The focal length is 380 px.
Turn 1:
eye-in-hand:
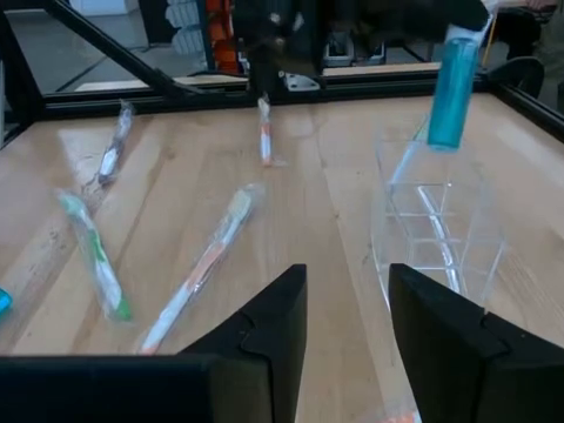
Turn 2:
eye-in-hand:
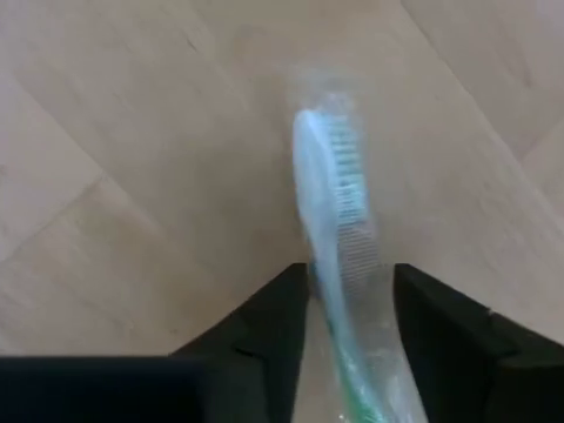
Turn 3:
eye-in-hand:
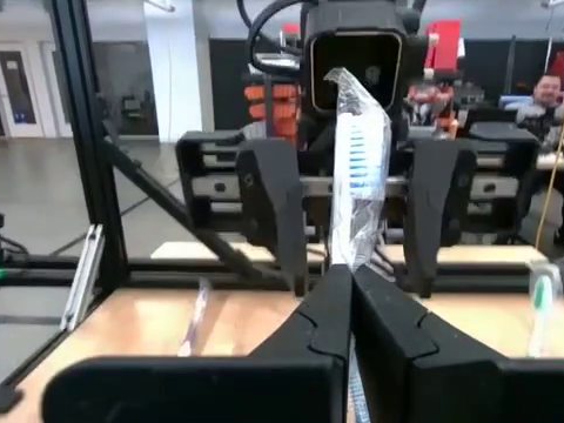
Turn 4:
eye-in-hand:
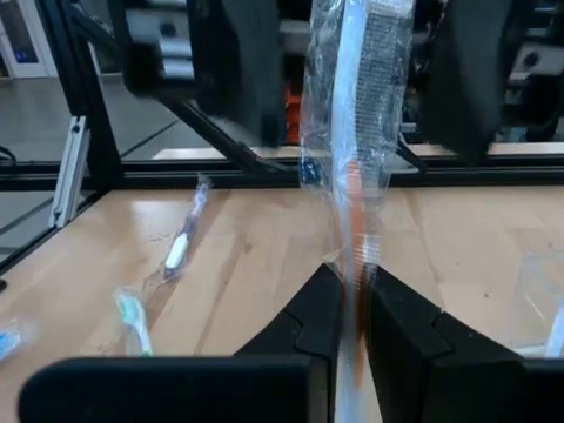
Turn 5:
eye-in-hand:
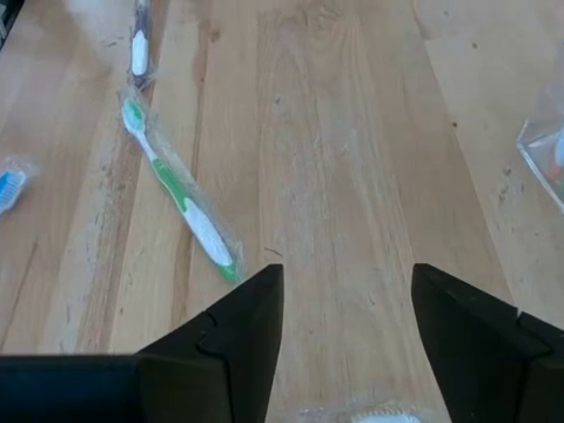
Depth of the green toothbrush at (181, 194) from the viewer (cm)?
About 27.1 cm.
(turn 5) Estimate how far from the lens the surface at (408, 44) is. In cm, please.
About 30.6 cm.
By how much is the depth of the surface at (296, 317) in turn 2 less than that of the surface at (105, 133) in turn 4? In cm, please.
45.5 cm.
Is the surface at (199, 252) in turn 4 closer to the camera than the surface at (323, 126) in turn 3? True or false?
False.
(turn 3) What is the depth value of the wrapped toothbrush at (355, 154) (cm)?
About 12.5 cm.
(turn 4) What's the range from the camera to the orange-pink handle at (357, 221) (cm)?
About 9.7 cm.
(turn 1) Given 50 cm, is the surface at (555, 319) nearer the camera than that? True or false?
True.
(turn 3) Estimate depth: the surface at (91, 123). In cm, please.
About 53.8 cm.
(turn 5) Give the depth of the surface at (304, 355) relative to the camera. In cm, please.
About 20.6 cm.
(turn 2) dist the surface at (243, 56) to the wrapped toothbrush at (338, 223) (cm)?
About 4.9 cm.
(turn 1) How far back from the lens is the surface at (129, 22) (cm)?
About 466.5 cm.
